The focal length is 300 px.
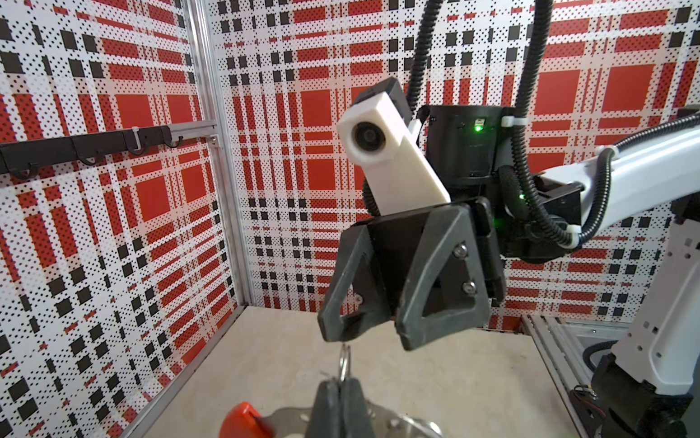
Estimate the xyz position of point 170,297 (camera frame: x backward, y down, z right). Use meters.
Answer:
(-0.641, 0.158, -0.390)

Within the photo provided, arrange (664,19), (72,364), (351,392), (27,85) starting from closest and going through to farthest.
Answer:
(351,392), (27,85), (72,364), (664,19)

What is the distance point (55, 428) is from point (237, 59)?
2.310ft

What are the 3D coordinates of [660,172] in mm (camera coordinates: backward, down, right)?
(-283, -38, 277)

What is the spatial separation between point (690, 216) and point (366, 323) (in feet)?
1.33

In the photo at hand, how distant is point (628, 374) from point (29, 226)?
2.641 ft

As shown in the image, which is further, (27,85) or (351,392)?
(27,85)

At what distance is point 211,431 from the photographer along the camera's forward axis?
0.51 metres

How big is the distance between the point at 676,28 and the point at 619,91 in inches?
4.25

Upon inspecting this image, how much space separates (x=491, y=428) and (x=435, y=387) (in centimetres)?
10.5

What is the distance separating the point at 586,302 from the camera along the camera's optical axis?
715 mm

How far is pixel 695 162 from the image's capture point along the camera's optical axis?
285 mm

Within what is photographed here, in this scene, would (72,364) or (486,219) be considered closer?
(486,219)

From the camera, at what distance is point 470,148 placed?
0.25 metres

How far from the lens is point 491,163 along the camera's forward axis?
0.26 m

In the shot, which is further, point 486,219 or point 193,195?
point 193,195

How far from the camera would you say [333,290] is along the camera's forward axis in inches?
6.55

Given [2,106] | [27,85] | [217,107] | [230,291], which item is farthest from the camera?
[230,291]

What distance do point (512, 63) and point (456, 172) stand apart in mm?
466

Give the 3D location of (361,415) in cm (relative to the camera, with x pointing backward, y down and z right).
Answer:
(-7.6, 4.6, 0.3)

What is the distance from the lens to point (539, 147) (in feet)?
2.07

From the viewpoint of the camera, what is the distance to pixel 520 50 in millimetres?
583

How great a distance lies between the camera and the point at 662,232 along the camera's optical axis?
642 mm
